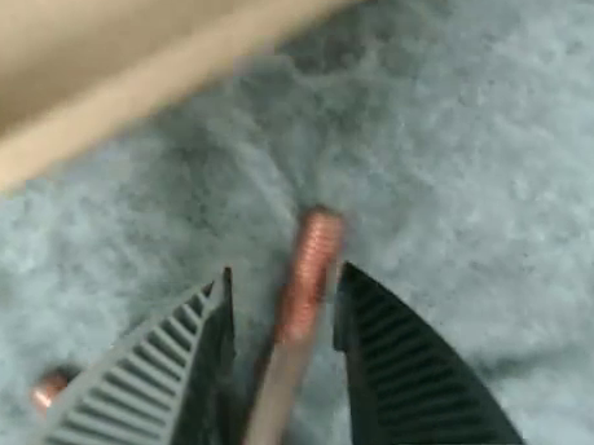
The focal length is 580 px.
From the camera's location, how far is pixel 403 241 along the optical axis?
123 millimetres

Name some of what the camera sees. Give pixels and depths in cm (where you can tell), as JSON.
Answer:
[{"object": "copper bolt", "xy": [304, 267], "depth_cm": 12.3}, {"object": "cardboard box", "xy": [141, 78]}]

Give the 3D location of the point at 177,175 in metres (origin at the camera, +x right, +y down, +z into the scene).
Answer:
(-0.025, -0.010, 0.121)

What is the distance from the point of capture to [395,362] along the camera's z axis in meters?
0.098

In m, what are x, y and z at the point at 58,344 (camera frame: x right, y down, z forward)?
(-0.053, 0.027, 0.130)

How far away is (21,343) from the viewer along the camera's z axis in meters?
0.130

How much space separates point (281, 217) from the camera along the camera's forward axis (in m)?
0.123

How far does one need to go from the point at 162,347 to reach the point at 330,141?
5.2cm

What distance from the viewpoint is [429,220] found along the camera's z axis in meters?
0.122

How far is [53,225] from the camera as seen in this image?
124 millimetres

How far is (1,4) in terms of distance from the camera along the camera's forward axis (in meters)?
0.117

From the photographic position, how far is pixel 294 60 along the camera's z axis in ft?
0.376

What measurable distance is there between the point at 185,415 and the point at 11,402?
0.066 metres

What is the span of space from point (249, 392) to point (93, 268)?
0.044m

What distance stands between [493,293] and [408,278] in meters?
0.018
